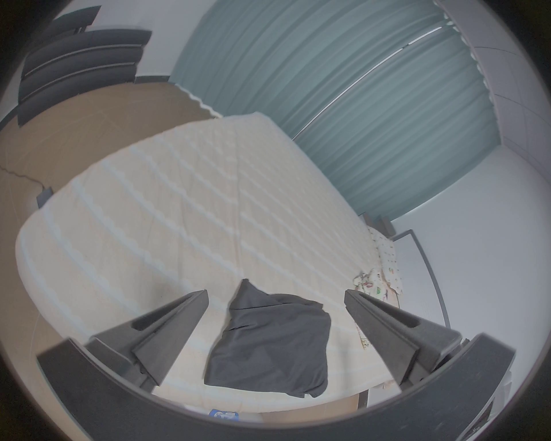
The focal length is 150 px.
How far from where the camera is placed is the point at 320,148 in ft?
4.60

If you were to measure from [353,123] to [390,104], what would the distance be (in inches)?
17.00

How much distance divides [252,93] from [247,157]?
1212 mm

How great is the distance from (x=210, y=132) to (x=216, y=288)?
19.75 inches

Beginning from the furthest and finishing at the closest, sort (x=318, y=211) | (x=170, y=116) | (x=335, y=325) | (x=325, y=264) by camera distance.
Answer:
(x=170, y=116), (x=318, y=211), (x=325, y=264), (x=335, y=325)

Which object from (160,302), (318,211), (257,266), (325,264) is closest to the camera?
(160,302)

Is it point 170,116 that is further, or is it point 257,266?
point 170,116

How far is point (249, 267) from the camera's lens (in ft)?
1.05

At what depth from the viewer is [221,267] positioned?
0.28 m

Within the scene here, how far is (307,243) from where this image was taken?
52.5cm

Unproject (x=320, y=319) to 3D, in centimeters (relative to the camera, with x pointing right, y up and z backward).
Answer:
(12.6, -27.1, -34.9)

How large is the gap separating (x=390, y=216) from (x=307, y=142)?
153.4cm

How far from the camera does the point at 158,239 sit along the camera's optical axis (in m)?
0.22

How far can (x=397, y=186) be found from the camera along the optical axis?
1.45 metres

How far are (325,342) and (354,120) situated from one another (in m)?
1.65

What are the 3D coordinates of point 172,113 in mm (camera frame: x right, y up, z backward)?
(-898, 937, -969)

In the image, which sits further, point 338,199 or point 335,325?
point 338,199

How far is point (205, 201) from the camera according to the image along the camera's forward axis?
327 millimetres

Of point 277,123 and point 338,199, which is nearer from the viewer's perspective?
point 338,199

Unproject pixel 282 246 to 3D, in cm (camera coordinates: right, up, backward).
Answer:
(2.4, -7.6, -42.7)

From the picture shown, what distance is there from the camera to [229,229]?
0.33 m

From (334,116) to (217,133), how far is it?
4.012 feet

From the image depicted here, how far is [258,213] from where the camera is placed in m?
0.43
